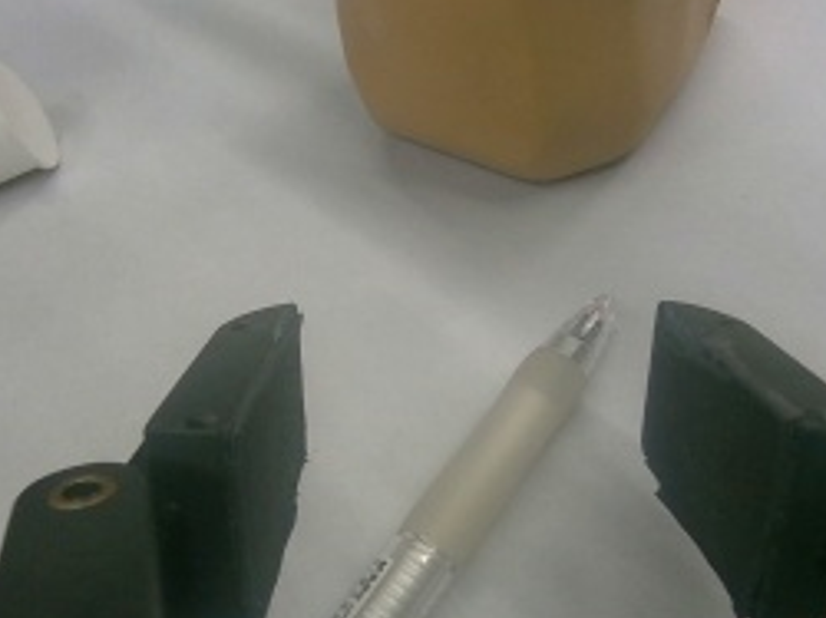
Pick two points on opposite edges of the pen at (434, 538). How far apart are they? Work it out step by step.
Real span ≈ 1.2 cm
Endpoints: (407, 519), (469, 564)
Span in pixels = √((469 - 407)² + (564 - 519)²) = 77 px
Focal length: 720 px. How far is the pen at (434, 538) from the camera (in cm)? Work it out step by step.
Depth = focal length × real span / span in pixels = 720 × 1.2 / 77 = 11.2 cm
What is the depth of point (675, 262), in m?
0.137
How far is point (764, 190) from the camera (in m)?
0.142
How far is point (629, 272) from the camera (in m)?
0.138
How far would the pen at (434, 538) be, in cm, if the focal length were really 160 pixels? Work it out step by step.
Depth = focal length × real span / span in pixels = 160 × 1.2 / 77 = 2.5 cm
